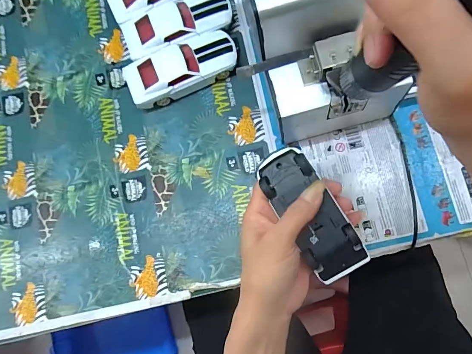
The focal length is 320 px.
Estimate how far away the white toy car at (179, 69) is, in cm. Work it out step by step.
Edge pixels: (129, 93), (235, 44)
Physical size ≈ 13.5 cm
Size in pixels = √((235 - 129)² + (93 - 44)²) = 117 px
Depth = focal length × physical size / size in pixels = 320 × 13.5 / 117 = 36.9 cm
